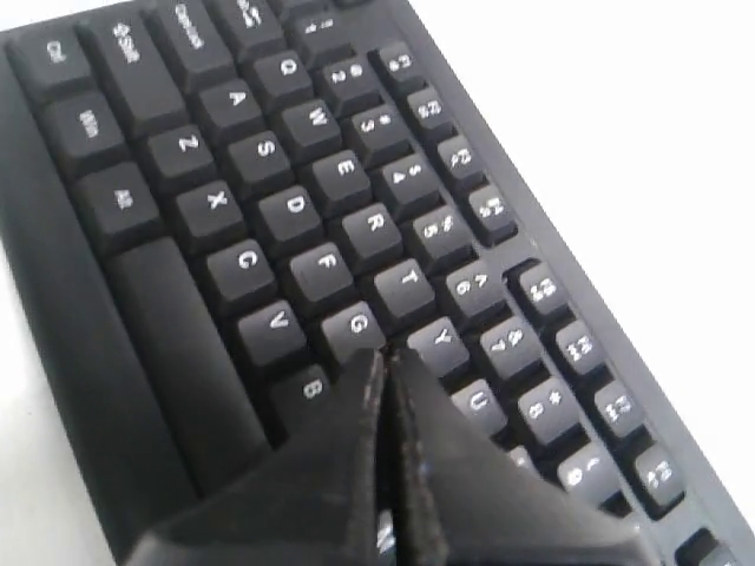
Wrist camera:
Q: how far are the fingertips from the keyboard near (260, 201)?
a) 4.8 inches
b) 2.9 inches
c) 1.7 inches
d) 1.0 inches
b) 2.9 inches
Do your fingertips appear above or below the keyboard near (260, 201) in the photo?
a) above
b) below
b) below
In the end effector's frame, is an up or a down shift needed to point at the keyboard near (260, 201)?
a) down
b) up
b) up
